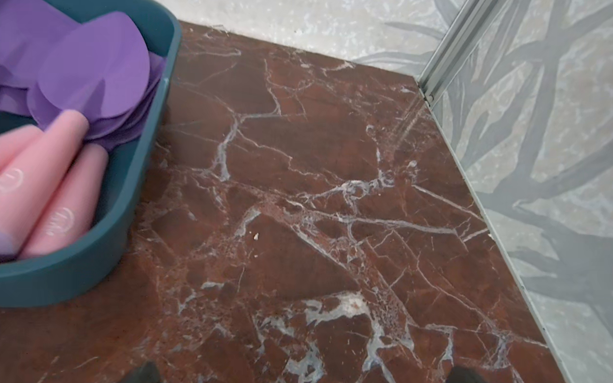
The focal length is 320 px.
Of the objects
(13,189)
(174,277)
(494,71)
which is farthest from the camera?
(494,71)

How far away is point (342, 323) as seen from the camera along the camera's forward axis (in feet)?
0.766

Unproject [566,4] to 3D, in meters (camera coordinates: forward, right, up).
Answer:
(0.365, 0.287, 0.192)

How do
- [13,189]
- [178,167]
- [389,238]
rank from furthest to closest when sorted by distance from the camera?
[389,238] > [178,167] > [13,189]

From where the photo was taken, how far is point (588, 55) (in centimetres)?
34.1

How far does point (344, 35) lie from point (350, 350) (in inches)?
15.93

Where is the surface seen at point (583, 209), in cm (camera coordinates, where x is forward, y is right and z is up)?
(33.3, 27.9, -1.7)

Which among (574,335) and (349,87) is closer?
(574,335)

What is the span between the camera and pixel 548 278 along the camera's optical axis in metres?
0.357

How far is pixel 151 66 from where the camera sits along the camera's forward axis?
284 millimetres

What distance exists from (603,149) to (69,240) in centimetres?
44.5

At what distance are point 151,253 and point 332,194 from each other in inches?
6.25

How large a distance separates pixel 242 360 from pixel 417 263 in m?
0.167

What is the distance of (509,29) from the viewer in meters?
0.429

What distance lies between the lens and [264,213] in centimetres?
26.8

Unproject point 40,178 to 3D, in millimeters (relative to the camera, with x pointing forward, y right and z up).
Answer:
(173, -144, 6)

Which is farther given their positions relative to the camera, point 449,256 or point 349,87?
point 349,87

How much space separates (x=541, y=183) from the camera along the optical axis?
374 millimetres

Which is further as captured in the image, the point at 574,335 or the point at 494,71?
the point at 494,71

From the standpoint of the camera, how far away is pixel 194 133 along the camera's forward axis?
29.6 centimetres

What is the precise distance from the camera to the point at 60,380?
0.167 metres

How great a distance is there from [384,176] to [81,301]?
0.274 metres

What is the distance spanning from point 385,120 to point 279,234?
0.218m
